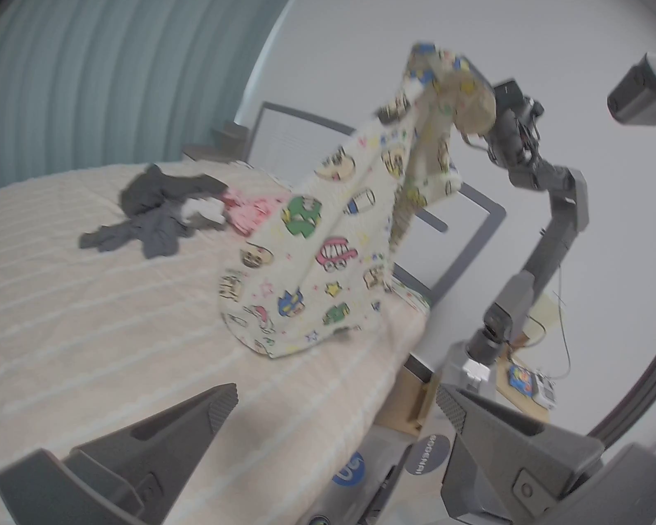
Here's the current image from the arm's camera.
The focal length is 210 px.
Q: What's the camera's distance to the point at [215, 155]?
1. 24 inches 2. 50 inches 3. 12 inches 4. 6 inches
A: 2
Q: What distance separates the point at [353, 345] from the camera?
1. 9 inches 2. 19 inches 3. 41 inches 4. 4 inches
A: 2
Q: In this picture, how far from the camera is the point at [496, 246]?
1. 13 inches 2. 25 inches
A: 2
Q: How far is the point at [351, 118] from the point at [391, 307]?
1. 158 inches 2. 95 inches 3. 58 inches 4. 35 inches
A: 4
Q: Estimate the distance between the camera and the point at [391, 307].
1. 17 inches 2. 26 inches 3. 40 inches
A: 2
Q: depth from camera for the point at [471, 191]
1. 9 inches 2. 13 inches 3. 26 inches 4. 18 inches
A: 3
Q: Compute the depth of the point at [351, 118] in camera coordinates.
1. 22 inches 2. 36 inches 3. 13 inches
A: 2
